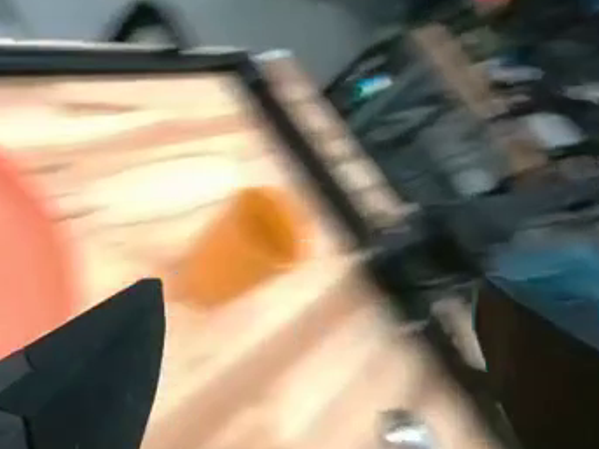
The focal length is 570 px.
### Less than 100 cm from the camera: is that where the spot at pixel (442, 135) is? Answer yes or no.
No.

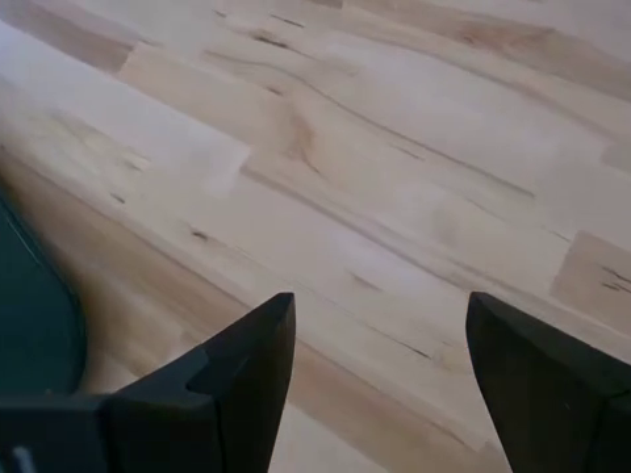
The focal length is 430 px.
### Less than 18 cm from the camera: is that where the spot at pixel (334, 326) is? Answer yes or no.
No.

